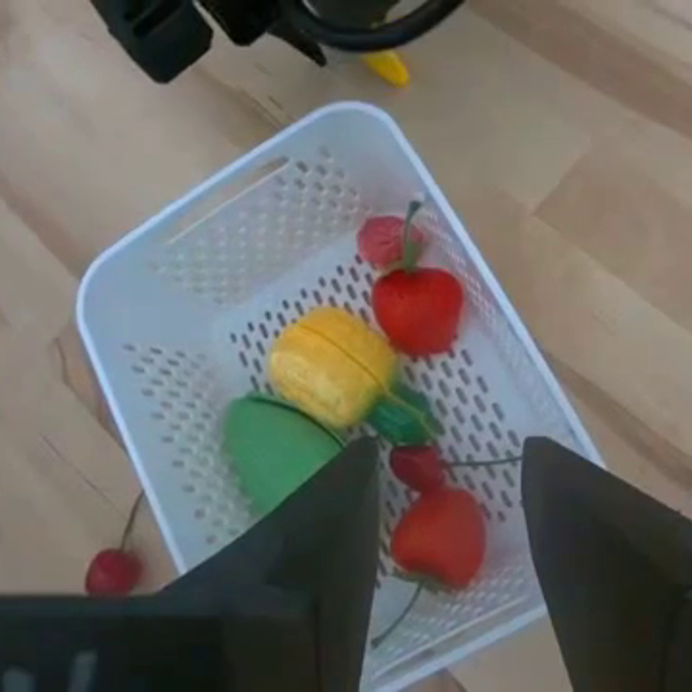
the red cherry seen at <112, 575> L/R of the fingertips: left
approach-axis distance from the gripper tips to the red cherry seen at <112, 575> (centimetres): 15.6
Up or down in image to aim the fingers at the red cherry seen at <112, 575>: down
